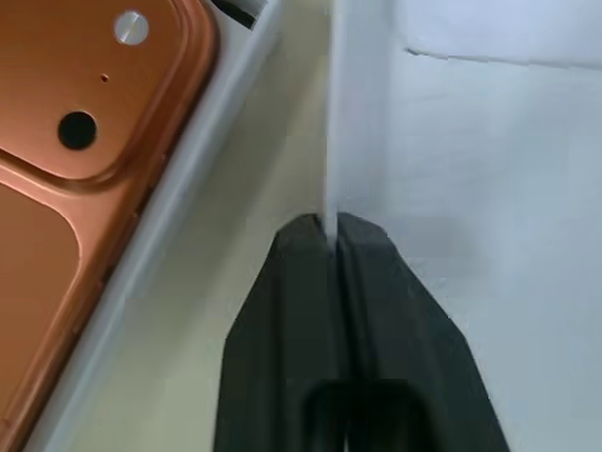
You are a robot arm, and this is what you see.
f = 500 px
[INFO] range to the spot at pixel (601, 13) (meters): 0.107
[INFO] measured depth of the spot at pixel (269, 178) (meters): 0.106
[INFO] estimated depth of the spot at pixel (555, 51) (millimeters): 106
